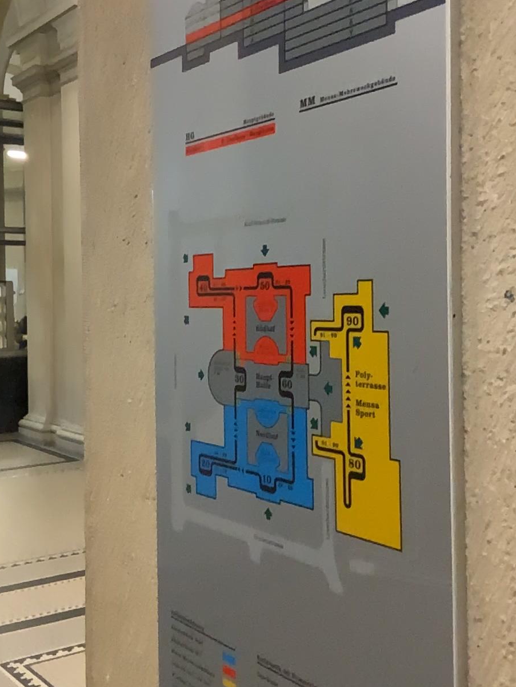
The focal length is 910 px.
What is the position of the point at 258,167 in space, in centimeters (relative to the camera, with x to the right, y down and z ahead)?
(0, -16, 84)

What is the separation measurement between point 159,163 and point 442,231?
1.33ft

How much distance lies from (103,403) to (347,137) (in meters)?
0.52

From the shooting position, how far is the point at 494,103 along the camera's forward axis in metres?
0.63

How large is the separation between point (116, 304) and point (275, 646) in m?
0.44

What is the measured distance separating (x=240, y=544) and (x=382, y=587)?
0.19 meters

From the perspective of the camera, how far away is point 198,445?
0.94 metres

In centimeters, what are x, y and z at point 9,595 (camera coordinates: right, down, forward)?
(-132, 133, 487)

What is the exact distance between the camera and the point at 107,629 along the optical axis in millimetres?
1147

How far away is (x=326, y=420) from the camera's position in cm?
77

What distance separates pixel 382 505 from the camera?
2.38 feet

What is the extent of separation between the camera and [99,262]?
1120 mm

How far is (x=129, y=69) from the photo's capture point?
1044mm

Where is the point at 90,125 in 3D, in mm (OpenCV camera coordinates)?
(-208, -272, 1121)

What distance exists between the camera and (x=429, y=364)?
68 centimetres

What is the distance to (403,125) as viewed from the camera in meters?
0.69
